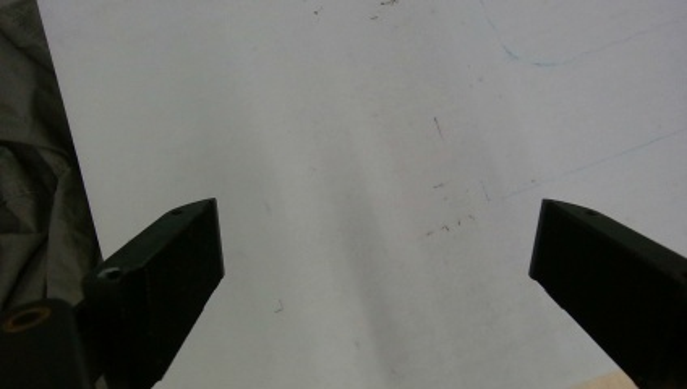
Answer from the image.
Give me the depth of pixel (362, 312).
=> ~219 mm.
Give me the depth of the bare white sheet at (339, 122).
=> ~235 mm.
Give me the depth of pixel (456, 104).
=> ~235 mm.
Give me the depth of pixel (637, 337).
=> ~69 mm.
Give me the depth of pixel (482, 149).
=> ~230 mm.
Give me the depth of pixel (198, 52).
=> ~245 mm.
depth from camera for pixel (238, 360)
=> ~217 mm.
